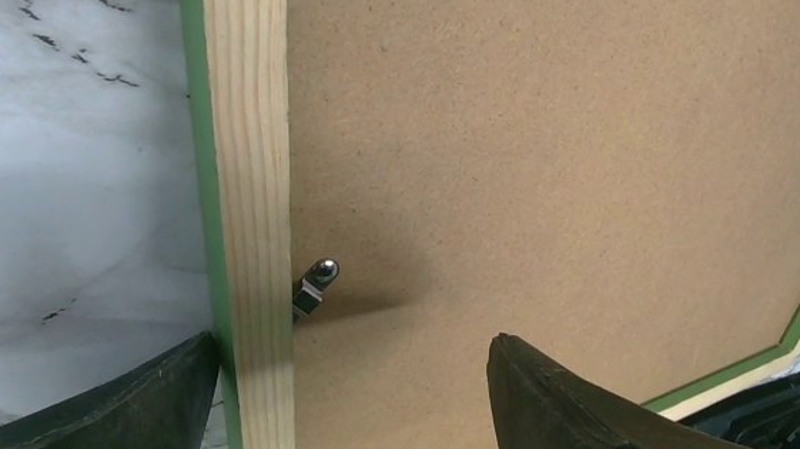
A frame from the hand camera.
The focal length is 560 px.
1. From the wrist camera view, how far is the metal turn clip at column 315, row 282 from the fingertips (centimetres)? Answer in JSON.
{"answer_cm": 2.0}
